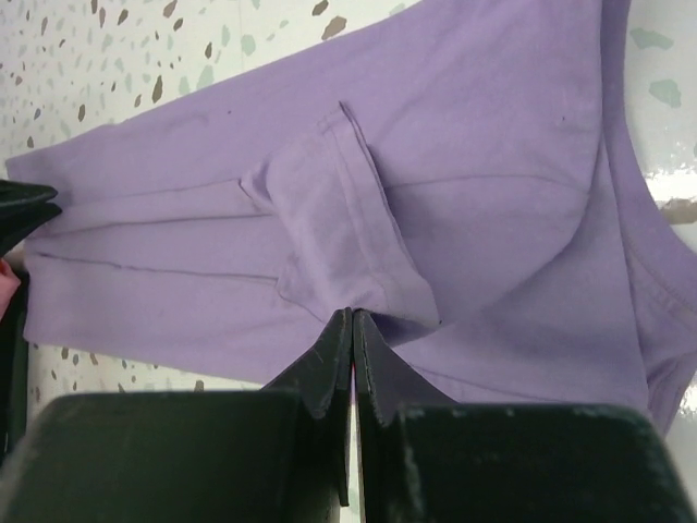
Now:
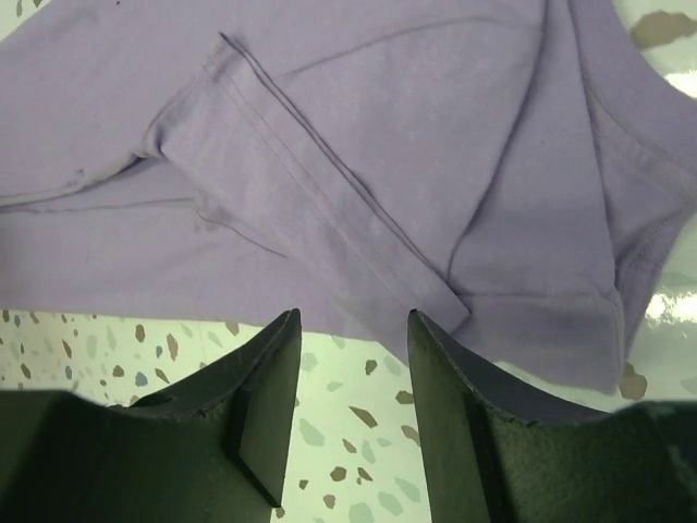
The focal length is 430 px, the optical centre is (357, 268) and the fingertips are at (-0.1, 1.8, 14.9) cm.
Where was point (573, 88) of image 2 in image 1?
[614, 241]
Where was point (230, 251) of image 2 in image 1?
[302, 328]
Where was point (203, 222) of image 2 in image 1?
[280, 300]
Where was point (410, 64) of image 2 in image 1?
[478, 200]
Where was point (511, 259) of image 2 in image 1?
[556, 369]
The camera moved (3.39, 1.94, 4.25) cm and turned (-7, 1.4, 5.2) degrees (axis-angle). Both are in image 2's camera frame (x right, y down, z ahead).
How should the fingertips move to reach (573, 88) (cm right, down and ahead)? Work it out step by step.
Same point in image 1: (614, 241)
Lens distortion: small
Corrected for the turn = (614, 241) rotated by (7, -1.4, -5.2) degrees = (599, 165)
Disparity in y = 165 - 88 = 77 px
Pixels from centre = 165 - 268 = -103 px
Depth = (focal length * move down - pixels from centre * move ahead) / disparity = (430 * 1.94 - (-103) * 4.25) / 77 = (834.2 - (-437.75)) / 77 = 1271.95 / 77 = 16.5 cm
Right of the camera = (x - centre x) * depth / focal length = (573 - 357) * 16.5 / 430 = 8.3 cm
Down from the camera = (y - centre y) * depth / focal length = (88 - 268) * 16.5 / 430 = -6.9 cm
Offset = (right, down, depth) - fingertips = (8.3, -6.9, 16.5) - (-0.1, 1.8, 14.9) = (8.4, -8.7, 1.6) cm
Between the fingers? no
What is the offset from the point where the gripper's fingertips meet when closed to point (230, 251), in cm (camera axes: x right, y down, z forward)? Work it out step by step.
Same point in image 1: (302, 328)
Lens distortion: small
Corrected for the turn = (302, 328) rotated by (7, -1.4, -5.2) degrees = (295, 280)
Disparity in x = 295 - 230 = 65 px
Pixels from centre = 295 - 357 = -62 px
Depth = (focal length * move right - pixels from centre * move ahead) / disparity = (430 * 3.39 - (-62) * 4.25) / 65 = (1457.7 - (-263.5)) / 65 = 1721.2 / 65 = 26.5 cm
Right of the camera = (x - centre x) * depth / focal length = (230 - 357) * 26.5 / 430 = -7.8 cm
Down from the camera = (y - centre y) * depth / focal length = (251 - 268) * 26.5 / 430 = -1.0 cm
Offset = (right, down, depth) - fingertips = (-7.8, -1.0, 26.5) - (-0.1, 1.8, 14.9) = (-7.7, -2.8, 11.6) cm
Between the fingers? no
